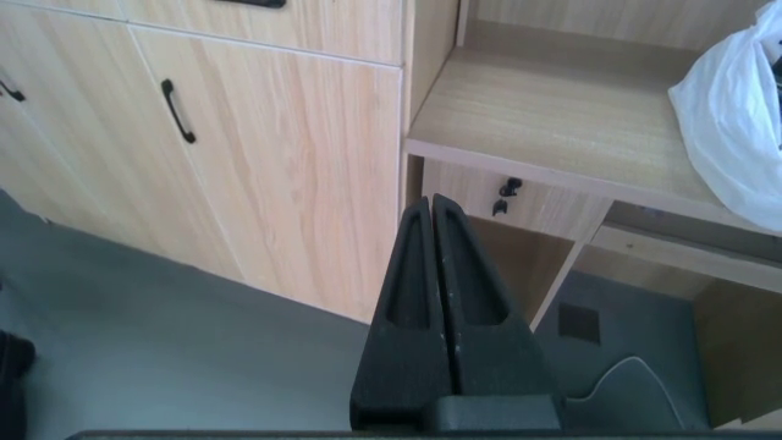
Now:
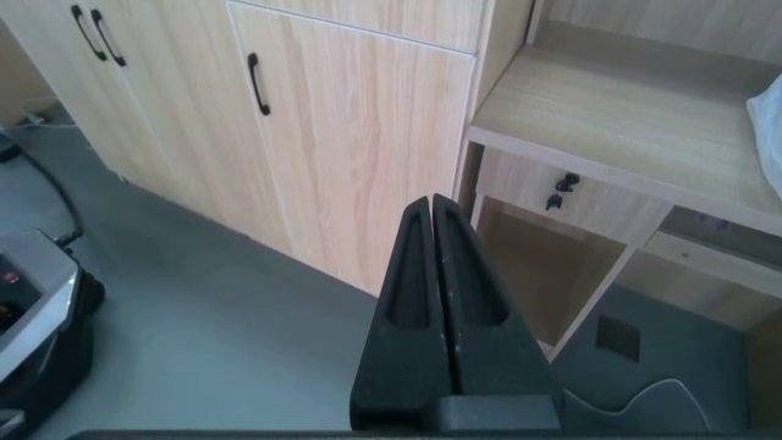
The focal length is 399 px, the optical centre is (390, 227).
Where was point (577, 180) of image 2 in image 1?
[519, 184]
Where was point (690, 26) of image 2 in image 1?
[611, 18]
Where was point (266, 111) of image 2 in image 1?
[191, 139]
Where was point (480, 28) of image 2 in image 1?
[403, 39]
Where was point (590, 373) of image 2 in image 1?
[556, 363]
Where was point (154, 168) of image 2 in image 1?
[79, 206]
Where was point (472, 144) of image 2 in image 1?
[411, 157]
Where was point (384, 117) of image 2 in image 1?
[317, 137]
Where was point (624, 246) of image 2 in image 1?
[573, 242]
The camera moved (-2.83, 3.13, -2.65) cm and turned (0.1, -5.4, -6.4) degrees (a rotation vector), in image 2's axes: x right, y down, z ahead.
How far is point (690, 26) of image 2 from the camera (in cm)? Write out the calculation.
In image 1: (611, 18)
Lens distortion: small
Without the rotation = (611, 18) rotated by (-0.1, 5.4, 6.4) degrees = (687, 35)
Disparity in y = 35 - 26 = 9 px, too small to triangulate
Depth ≈ 70.8 cm
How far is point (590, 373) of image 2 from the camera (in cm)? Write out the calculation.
In image 1: (556, 363)
Lens distortion: small
Without the rotation = (556, 363) rotated by (-0.1, 5.4, 6.4) degrees = (585, 390)
Disparity in y = 390 - 373 = 17 px
Pixels from centre = 390 - 227 = 163 px
Depth = (focal length * move down - pixels from centre * move ahead) / disparity = (399 * 3.13 - 163 * (-2.65)) / 17 = (1248.87 - (-431.95)) / 17 = 1680.82 / 17 = 98.9 cm
